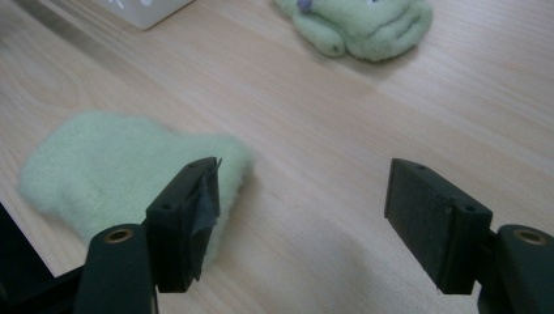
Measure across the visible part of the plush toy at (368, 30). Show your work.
Actual span ~ 8.5 cm
Opposite edges: (298, 30), (426, 30)
Span in pixels = 426 - 298 = 128 px
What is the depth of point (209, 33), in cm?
22.0
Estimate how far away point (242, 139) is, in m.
0.167
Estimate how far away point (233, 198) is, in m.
0.138
